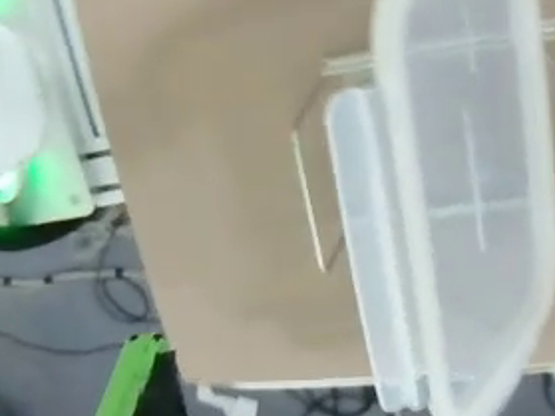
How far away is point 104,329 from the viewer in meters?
1.637

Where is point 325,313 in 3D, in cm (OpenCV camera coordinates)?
(2.8, 6.4, 43.9)

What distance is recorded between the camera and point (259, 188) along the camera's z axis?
1.366 ft

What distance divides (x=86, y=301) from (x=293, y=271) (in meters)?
1.280

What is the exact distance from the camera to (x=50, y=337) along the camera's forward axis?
1.688m

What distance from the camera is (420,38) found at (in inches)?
8.93

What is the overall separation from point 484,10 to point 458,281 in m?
0.108

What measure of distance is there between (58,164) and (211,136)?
0.248 metres

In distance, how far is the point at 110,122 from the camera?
0.423 meters

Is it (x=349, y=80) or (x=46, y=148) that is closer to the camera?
(x=349, y=80)

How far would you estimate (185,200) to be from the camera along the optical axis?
431 millimetres

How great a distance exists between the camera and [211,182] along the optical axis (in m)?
0.422

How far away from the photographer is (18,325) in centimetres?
169.9

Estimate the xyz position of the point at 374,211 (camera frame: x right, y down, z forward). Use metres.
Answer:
(0.031, 0.001, 0.229)

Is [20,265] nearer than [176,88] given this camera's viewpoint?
No

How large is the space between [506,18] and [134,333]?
56.60 inches

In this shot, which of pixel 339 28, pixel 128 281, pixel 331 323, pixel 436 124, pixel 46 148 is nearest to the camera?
pixel 436 124

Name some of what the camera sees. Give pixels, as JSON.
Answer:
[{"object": "clear lid", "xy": [460, 198]}]
